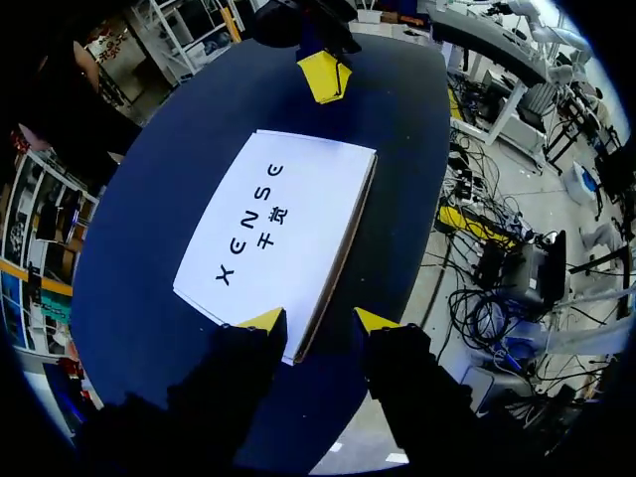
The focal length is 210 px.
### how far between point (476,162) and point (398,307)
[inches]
Roughly 54.0 in.

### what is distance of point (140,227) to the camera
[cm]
25.1 cm or so.

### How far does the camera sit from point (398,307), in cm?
The camera is 17.7 cm from point (398,307).

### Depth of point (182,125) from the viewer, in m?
Depth: 0.320 m.

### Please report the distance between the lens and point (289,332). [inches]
Depth: 5.5 in.

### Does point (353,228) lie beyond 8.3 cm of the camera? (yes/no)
yes

